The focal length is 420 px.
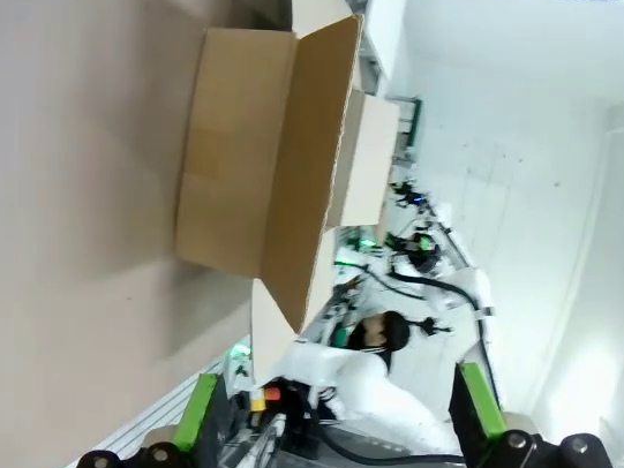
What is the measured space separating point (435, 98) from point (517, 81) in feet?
2.338

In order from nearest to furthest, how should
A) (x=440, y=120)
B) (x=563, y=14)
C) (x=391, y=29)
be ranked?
1. (x=391, y=29)
2. (x=563, y=14)
3. (x=440, y=120)

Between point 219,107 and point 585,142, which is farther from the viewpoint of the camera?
point 585,142

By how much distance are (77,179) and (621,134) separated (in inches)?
138.83

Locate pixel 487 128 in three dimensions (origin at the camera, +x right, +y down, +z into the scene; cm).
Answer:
(140.8, -85.8, 310.4)

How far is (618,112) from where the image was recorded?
2594mm

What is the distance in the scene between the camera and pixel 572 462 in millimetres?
79

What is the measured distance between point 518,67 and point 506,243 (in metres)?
1.408

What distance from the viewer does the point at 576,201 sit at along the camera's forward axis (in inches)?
115.92

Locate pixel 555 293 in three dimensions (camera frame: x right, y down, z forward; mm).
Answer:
(2037, 479, 3072)

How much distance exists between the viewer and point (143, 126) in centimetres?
34.5

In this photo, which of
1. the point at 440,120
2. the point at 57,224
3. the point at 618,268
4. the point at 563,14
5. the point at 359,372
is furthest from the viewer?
the point at 440,120

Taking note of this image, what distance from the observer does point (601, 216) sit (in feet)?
9.233

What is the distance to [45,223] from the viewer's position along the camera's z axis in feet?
0.863

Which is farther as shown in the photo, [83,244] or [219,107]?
[219,107]

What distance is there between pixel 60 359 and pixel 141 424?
472 mm

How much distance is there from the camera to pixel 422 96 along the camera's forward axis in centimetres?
322.6

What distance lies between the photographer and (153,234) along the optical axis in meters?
0.400

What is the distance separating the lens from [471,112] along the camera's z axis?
10.253 feet

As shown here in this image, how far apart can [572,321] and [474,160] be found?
1.583 m

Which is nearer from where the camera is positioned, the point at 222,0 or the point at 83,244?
the point at 83,244

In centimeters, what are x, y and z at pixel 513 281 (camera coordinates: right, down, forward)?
(167.5, 38.5, 318.4)

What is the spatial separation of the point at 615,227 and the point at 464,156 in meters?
1.356
